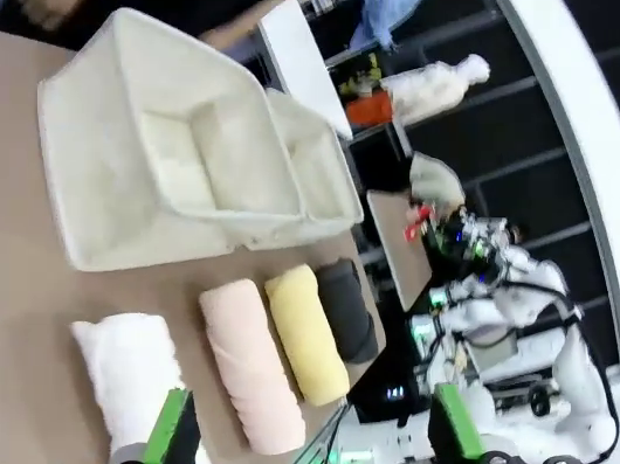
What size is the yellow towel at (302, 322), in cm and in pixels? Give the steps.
Real size ~ 20.7 cm
Edges: (286, 273), (329, 403)
Size in the image = sqrt((329 - 286)**2 + (403 - 273)**2) = 137 px
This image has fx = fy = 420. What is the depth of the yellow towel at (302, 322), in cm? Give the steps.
Distance = focal length * real size / size in the image = 420 * 20.7 / 137 = 63.5 cm
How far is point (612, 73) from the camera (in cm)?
281.7
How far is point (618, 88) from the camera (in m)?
2.824
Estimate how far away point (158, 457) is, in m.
0.102
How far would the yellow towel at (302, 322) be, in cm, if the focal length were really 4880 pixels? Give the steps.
Distance = focal length * real size / size in the image = 4880 * 20.7 / 137 = 737.3 cm
